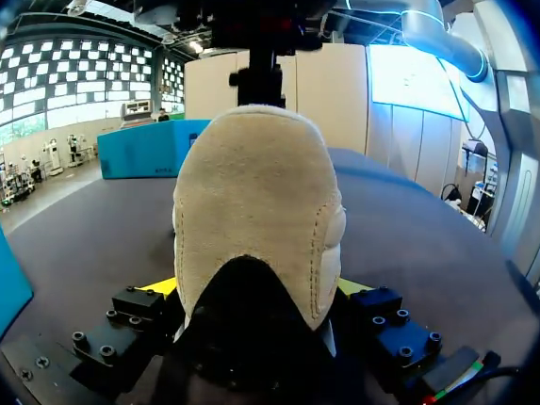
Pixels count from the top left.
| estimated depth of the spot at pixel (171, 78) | 485 centimetres |
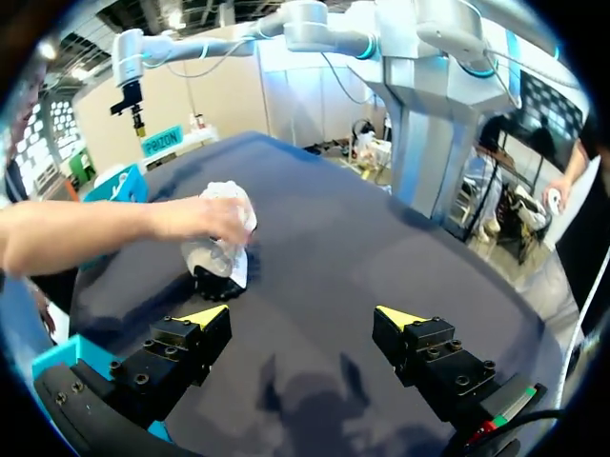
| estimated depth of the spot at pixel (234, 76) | 160 centimetres |
